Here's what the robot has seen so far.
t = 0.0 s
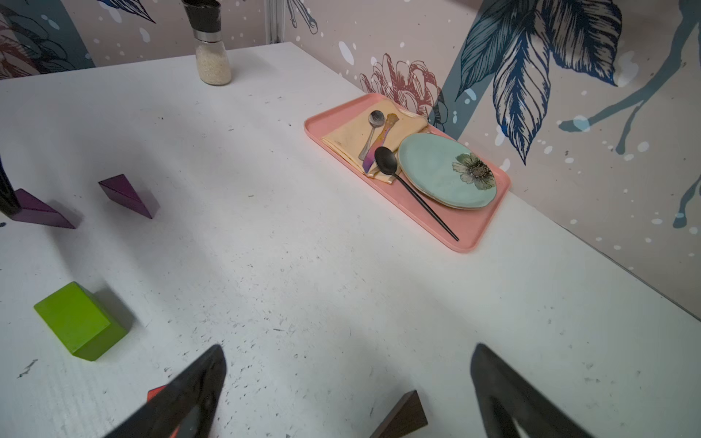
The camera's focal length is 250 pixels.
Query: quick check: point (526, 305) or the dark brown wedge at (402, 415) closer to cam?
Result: The dark brown wedge at (402, 415)
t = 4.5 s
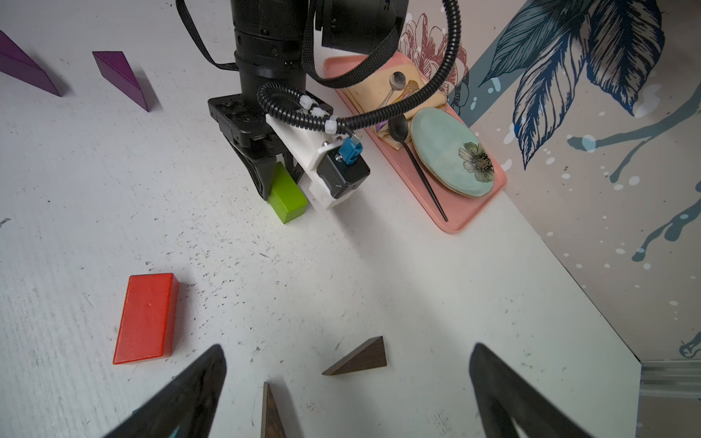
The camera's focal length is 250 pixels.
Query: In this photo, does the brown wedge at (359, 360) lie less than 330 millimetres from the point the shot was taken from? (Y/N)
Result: Y
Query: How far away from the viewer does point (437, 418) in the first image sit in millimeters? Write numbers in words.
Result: Two hundred fifty-one millimetres
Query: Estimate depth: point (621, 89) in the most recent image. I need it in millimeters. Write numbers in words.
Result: Three hundred ninety-two millimetres
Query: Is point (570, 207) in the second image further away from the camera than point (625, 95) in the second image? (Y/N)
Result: Y
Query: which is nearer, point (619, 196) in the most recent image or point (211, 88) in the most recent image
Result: Point (211, 88) in the most recent image
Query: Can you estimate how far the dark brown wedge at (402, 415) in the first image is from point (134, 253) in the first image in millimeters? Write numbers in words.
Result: Three hundred thirty millimetres
